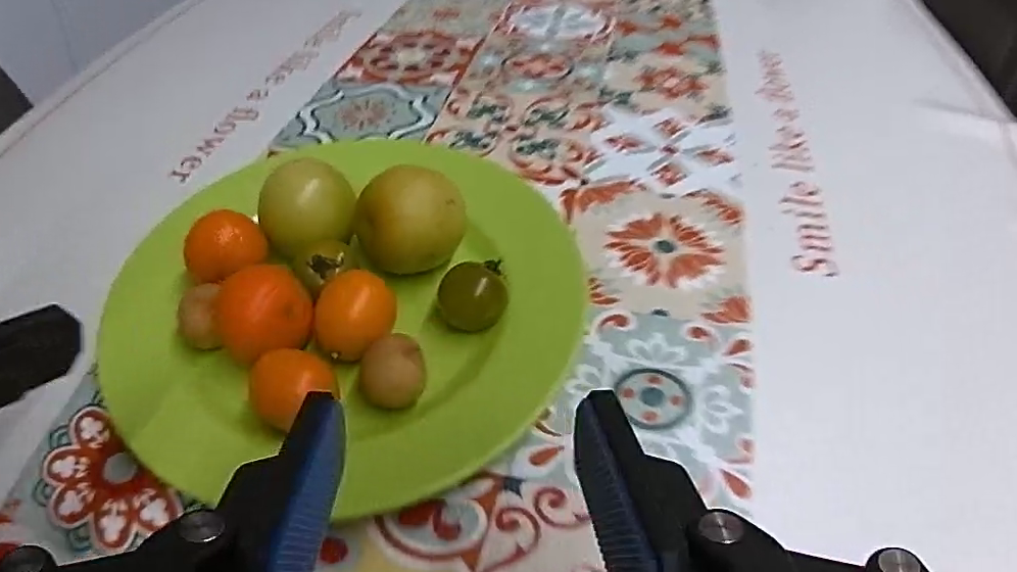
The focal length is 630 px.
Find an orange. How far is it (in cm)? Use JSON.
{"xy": [265, 311], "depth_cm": 23.2}
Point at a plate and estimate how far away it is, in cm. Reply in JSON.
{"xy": [175, 402], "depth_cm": 22.7}
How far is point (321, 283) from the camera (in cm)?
25.9
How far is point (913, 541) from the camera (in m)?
0.17
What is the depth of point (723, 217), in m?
0.31
